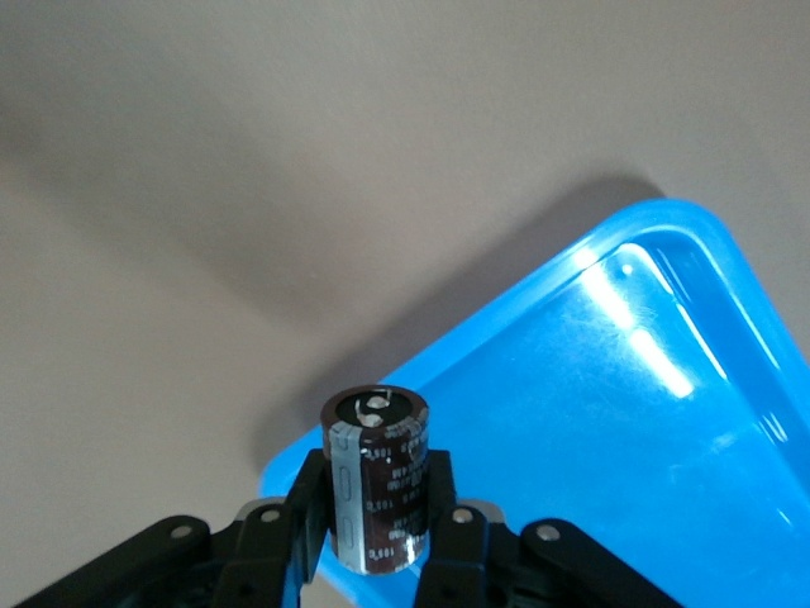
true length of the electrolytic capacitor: 5.2 cm.
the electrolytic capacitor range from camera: 12.6 cm.
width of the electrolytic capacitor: 2.5 cm.
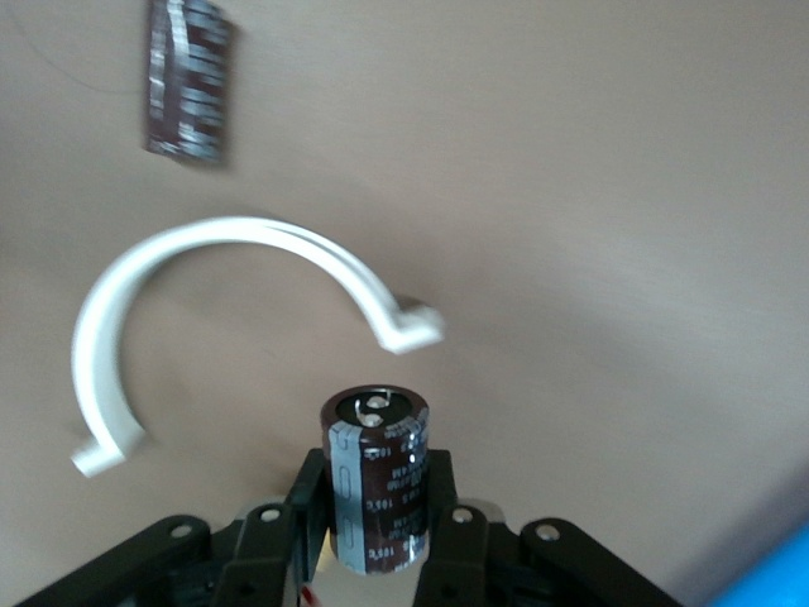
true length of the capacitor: 5.2 cm.
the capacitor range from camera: 12.7 cm.
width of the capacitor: 2.6 cm.
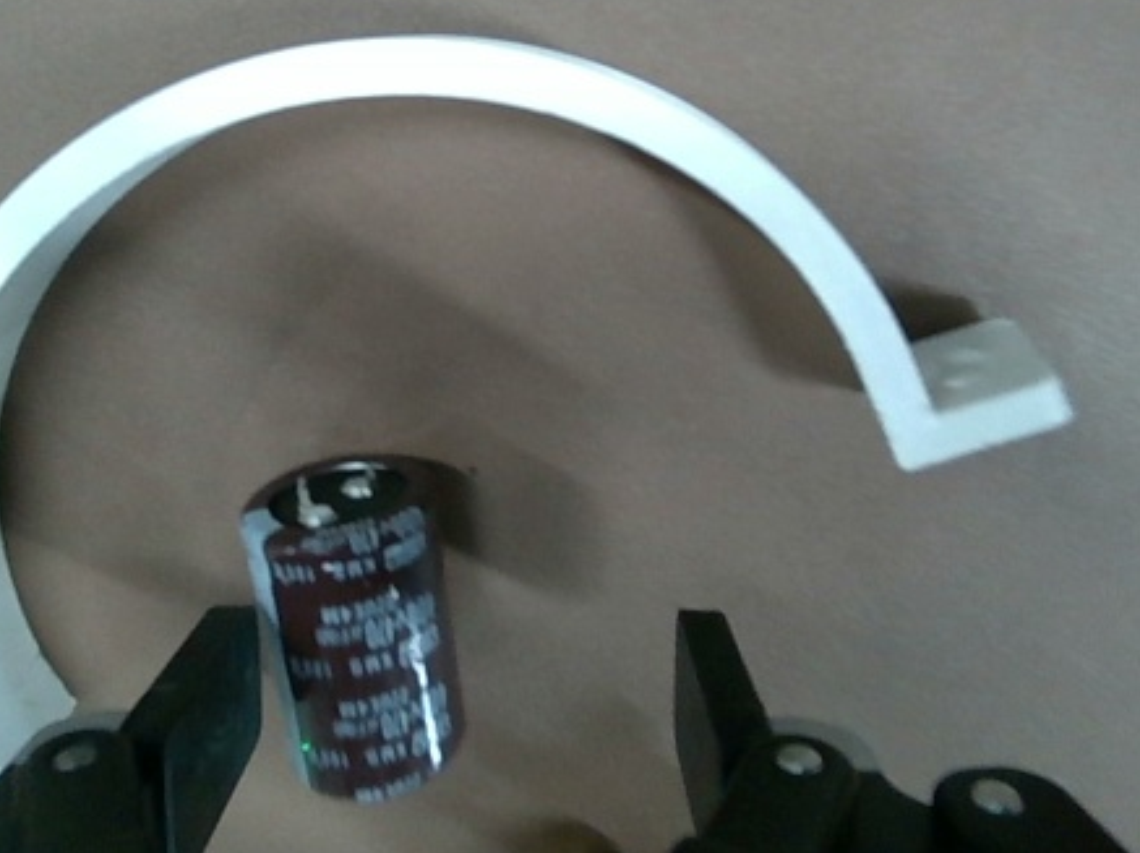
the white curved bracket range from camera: 13.4 cm.
